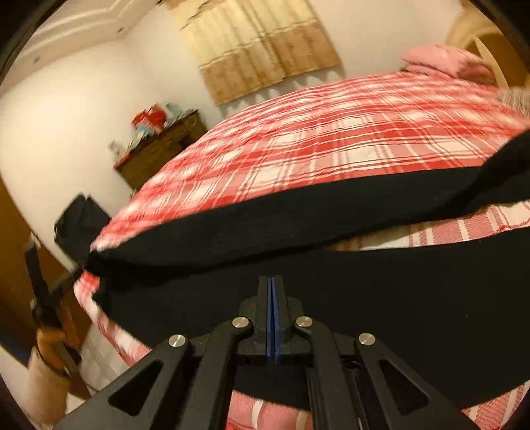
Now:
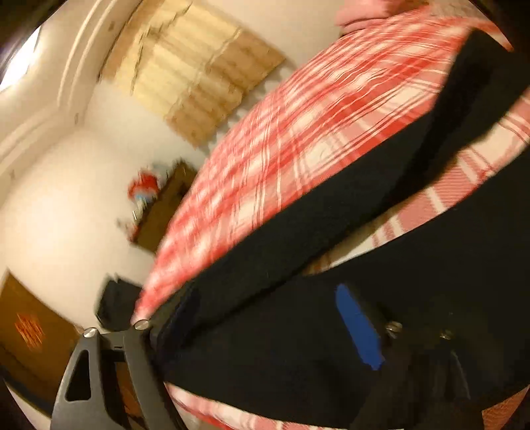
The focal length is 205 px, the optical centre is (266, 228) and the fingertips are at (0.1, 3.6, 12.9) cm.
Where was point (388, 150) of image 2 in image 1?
[439, 178]
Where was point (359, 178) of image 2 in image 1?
[405, 188]
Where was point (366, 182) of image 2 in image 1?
[412, 193]
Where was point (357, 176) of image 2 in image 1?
[405, 185]
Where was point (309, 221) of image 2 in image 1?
[350, 204]
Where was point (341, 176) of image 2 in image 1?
[389, 180]
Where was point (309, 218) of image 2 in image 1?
[350, 201]
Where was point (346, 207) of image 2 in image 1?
[390, 205]
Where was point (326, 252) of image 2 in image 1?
[358, 236]
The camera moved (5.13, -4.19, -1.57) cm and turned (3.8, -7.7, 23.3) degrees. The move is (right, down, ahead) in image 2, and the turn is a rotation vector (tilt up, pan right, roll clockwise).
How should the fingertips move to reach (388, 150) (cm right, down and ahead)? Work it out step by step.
Match in image 1: (439, 178)
Lens distortion: too large to triangulate
Estimated depth ≈ 15.8 cm
Right of the camera ≈ 11.5 cm
Down from the camera ≈ -7.4 cm
Offset = (right, down, depth) - fingertips = (11.5, -7.4, 15.8) - (0.1, 3.6, 12.9) = (11.4, -11.0, 2.9) cm
If I closed now, would that point be between the fingertips? no
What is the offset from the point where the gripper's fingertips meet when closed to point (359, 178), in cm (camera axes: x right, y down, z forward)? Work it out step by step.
Match in image 1: (405, 188)
Lens distortion: too large to triangulate
Estimated depth ≈ 17.2 cm
Right of the camera ≈ 8.7 cm
Down from the camera ≈ -4.6 cm
Offset = (right, down, depth) - fingertips = (8.7, -4.6, 17.2) - (0.1, 3.6, 12.9) = (8.6, -8.2, 4.3) cm
If I closed now, would that point be between the fingertips? no
